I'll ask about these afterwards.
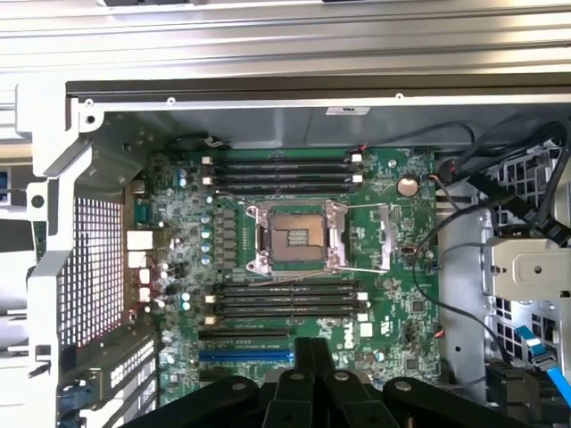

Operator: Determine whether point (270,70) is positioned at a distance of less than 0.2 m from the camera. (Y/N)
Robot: N.
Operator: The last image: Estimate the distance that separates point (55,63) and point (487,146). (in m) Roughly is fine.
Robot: 0.46 m.
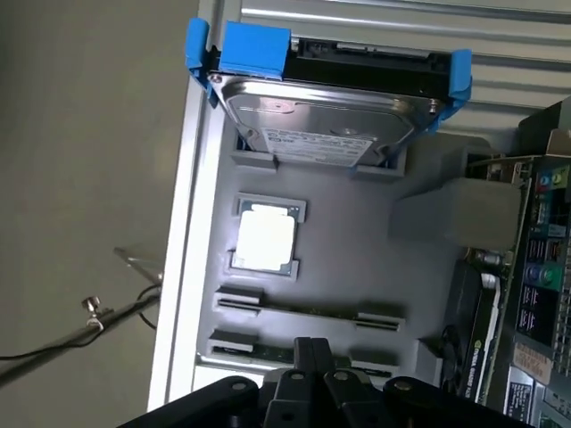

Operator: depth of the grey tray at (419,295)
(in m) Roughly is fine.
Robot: 0.28 m.
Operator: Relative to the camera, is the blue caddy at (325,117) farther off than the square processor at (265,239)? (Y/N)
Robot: N.
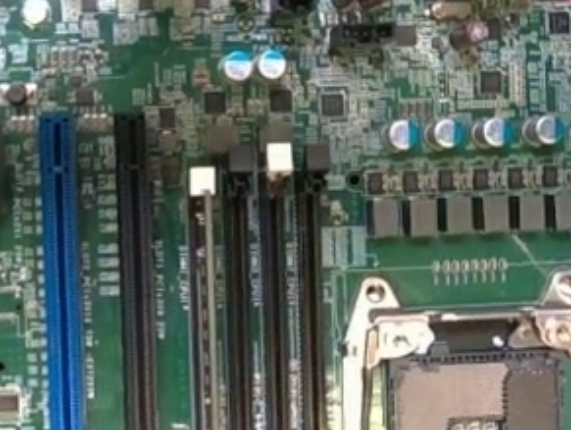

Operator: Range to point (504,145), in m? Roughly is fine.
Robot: 0.24 m.
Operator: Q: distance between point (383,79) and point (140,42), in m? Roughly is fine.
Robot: 0.07 m.
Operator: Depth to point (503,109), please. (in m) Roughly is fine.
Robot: 0.23 m.
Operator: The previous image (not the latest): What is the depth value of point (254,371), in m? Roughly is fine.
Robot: 0.29 m.
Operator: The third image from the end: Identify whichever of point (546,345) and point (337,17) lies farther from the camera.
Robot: Point (337,17).
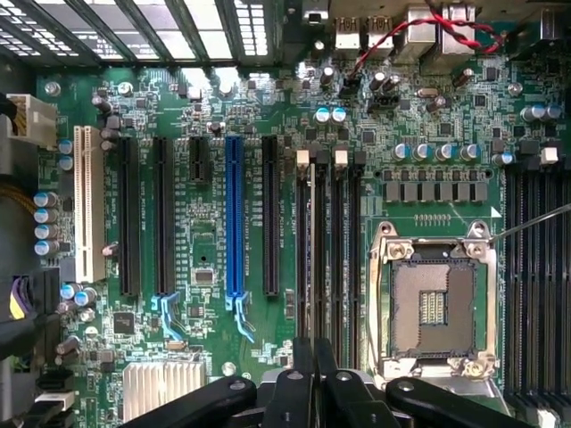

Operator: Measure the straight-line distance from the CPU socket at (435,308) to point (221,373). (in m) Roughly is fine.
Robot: 0.13 m.
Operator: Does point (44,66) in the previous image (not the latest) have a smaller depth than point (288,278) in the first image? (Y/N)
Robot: Y.
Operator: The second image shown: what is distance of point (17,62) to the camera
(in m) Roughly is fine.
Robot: 1.18 m.
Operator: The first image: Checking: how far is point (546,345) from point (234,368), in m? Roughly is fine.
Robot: 0.28 m.
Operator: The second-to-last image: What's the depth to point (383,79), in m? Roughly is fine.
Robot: 0.23 m.
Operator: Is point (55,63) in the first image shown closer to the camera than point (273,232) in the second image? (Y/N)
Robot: N.
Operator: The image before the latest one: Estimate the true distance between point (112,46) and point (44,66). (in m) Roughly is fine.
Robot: 0.02 m.
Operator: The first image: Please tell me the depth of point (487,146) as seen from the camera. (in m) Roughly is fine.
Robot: 0.33 m.
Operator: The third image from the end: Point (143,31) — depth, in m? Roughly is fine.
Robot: 1.16 m.
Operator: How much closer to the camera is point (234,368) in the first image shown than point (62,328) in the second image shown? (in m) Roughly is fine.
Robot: 0.79 m.
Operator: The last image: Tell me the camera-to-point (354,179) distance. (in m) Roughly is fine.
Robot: 0.20 m.
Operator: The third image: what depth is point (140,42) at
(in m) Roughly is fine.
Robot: 0.21 m.
